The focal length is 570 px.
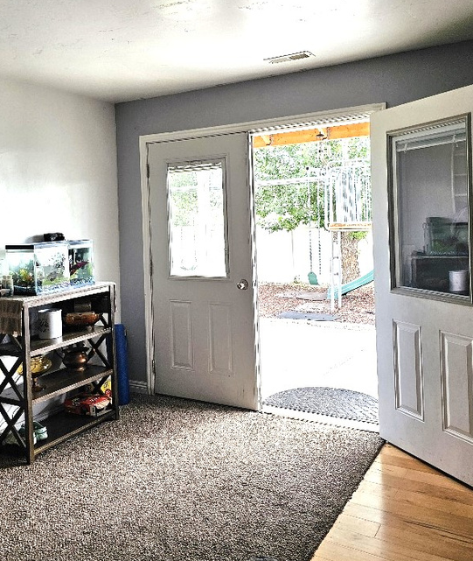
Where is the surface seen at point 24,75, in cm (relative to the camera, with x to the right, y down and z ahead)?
(-139, -134, 372)

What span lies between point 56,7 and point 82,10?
12cm

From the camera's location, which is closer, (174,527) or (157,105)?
(174,527)

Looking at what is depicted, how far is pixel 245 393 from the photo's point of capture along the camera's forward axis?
4353 mm

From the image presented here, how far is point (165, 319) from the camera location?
4657mm

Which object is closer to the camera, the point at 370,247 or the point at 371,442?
the point at 371,442

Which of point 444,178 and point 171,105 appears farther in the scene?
point 171,105

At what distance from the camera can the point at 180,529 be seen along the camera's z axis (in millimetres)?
2631

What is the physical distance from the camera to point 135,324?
4.79 metres

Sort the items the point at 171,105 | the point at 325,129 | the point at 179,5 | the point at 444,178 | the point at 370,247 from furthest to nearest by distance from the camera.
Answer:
the point at 370,247 > the point at 325,129 > the point at 171,105 > the point at 444,178 > the point at 179,5

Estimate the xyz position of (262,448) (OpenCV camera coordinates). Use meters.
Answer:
(0.16, 1.06, 3.58)

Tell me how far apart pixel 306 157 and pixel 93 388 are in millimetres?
7478

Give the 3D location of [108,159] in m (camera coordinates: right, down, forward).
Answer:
(-1.04, -0.99, 4.66)

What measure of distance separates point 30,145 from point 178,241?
1.30m

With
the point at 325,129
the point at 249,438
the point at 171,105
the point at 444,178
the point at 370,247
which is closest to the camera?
the point at 444,178

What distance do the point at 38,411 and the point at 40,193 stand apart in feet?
5.15

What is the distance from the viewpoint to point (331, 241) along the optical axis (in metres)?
9.32

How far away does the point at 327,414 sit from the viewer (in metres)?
4.23

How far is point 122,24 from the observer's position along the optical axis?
2.82 m

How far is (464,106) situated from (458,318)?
108 cm

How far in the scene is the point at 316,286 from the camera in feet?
33.8

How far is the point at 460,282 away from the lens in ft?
10.00

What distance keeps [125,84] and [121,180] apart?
891 mm
